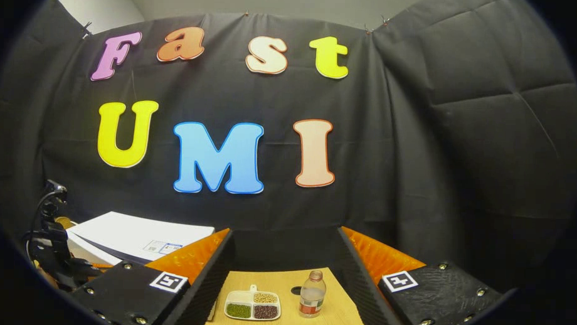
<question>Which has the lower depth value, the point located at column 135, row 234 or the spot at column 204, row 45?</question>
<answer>The point located at column 135, row 234.</answer>
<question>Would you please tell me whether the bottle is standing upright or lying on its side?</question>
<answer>The bottle is standing upright.</answer>
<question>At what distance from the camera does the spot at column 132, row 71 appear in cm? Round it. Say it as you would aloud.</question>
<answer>Sixty centimetres.</answer>
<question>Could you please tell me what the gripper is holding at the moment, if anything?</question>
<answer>The gripper does not appear to be holding anything.</answer>
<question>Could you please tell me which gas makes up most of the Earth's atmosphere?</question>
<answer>Nitrogen.</answer>
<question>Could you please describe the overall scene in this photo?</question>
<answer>A two-fingered gripper with orange and black parts points towards a light wooden surface holding a small divided tray and a bottle. Behind it hangs a black cloth backdrop decorated with large colourful letters spelling "Fast UMI". A white object and some dark equipment sit on the left.</answer>
